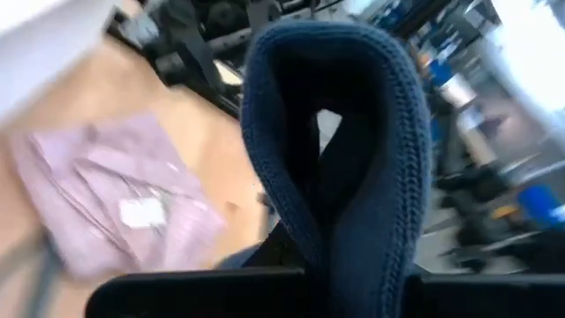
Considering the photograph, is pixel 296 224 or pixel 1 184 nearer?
pixel 296 224

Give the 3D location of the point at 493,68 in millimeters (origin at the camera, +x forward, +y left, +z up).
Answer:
(4412, -3265, 1459)

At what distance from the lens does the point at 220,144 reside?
26.19 inches

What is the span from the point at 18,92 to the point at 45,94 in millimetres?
110

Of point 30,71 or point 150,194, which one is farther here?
point 150,194

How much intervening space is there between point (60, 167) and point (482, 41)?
18.532 feet

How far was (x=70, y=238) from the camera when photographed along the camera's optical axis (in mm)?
344

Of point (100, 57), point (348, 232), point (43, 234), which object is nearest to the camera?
point (348, 232)

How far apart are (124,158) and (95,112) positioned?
13.7cm

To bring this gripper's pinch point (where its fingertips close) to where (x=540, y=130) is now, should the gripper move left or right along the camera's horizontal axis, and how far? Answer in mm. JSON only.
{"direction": "right", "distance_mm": 3773}

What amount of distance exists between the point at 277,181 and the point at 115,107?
1.847 feet

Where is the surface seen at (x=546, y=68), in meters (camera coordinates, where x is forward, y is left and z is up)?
(4.175, -3.854, 1.379)

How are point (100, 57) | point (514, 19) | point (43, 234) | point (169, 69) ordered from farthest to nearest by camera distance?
point (514, 19), point (100, 57), point (43, 234), point (169, 69)

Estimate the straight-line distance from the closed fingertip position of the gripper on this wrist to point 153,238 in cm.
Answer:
36.1

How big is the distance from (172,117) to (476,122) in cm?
523.6

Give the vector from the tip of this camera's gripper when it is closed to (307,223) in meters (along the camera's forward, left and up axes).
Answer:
(-0.044, 0.005, 0.005)

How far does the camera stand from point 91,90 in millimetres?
507

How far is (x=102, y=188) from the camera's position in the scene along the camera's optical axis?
387 millimetres

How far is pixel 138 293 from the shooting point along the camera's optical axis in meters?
0.04

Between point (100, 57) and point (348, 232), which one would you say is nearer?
point (348, 232)

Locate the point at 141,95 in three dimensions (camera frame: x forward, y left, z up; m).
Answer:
(0.578, 0.291, 0.135)

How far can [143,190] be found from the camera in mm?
424

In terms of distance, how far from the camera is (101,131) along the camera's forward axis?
1.374ft

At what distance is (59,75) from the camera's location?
0.45 meters

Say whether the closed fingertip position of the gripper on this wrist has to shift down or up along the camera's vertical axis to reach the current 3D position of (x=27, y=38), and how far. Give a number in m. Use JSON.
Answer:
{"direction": "up", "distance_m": 0.140}

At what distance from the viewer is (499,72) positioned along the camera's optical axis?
4385 mm

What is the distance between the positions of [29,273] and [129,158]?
179 millimetres
